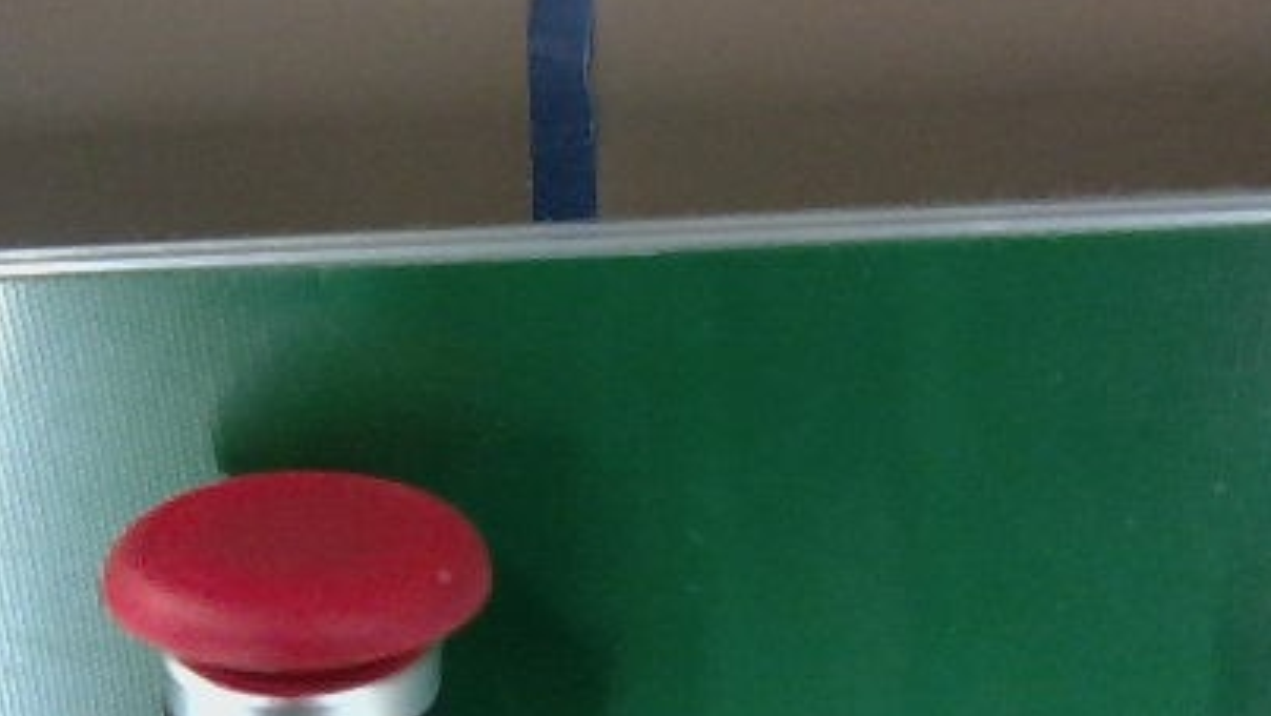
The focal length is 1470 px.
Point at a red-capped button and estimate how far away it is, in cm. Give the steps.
Position in the image: (275, 578)
Opposite edges: (105, 581), (490, 581)
Size in the image = 490 - 105 = 385 px
Physical size ~ 3.9 cm
Distance = focal length * physical size / size in the image = 1470 * 3.9 / 385 = 14.9 cm
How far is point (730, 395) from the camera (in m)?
0.164
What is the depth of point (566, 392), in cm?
16.4
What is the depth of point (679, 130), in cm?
22.4
